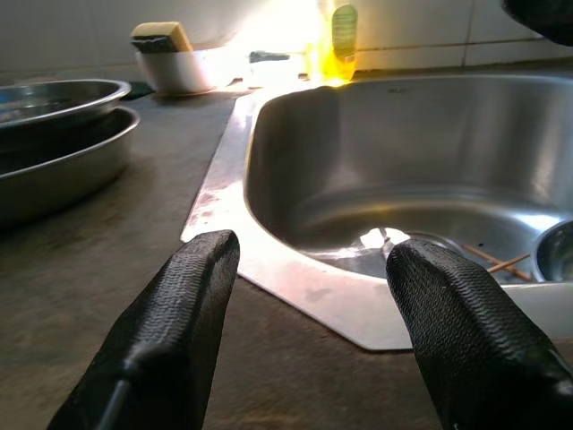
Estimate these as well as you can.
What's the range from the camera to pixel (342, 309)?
12.5 centimetres or so.
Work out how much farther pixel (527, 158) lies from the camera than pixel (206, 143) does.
Estimated 20.6 centimetres.
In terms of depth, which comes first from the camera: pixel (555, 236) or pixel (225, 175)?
Pixel (225, 175) is nearer.
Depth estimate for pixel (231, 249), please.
The depth is 10.2 centimetres.
